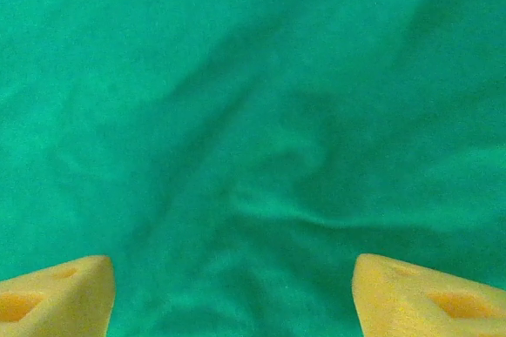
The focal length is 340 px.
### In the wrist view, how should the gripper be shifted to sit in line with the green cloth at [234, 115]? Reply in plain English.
Approximately 0.1 centimeters to the right and 3.1 centimeters up.

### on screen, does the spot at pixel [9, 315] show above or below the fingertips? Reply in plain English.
The spot at pixel [9, 315] appears below the fingertips in the 2D image.

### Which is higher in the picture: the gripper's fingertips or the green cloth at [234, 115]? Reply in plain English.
The green cloth at [234, 115] is higher in the picture.

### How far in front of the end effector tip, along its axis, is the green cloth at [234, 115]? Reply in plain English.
3.8 centimeters.

